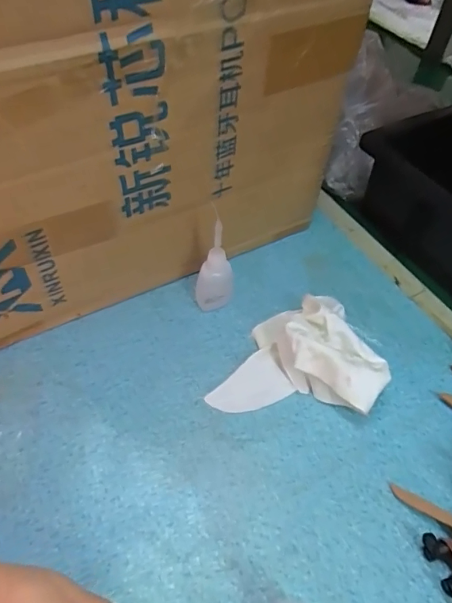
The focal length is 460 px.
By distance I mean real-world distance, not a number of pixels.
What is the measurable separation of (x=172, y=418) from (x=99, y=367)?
7.7 cm

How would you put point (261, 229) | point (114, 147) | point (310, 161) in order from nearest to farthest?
point (114, 147) < point (310, 161) < point (261, 229)

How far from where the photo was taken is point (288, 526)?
0.313 m

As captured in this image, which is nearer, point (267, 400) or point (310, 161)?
point (267, 400)

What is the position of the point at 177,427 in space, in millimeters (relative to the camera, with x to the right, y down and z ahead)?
(-37, 97, 353)

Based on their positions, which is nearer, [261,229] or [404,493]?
[404,493]

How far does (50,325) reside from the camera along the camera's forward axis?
0.396 meters

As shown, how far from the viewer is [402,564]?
30.2 centimetres

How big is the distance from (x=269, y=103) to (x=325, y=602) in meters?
0.340

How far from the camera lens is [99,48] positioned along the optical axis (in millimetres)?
250

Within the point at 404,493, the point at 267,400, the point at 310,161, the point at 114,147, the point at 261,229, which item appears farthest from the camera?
the point at 261,229

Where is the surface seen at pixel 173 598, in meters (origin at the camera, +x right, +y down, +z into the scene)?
(-0.033, 0.183, 0.285)

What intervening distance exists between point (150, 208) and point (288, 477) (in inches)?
8.85

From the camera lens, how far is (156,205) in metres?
0.354

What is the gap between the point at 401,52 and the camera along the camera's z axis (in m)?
0.795

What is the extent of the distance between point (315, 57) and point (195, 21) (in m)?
0.107

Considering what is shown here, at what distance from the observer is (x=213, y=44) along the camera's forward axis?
28.1cm

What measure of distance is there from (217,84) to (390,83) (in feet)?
1.089

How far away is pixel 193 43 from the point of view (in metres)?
0.273

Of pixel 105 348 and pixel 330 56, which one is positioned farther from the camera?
pixel 105 348

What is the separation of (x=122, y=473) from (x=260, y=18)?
316 millimetres

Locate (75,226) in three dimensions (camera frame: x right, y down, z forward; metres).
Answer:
(-0.107, -0.053, 0.328)

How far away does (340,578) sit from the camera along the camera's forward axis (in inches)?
11.65
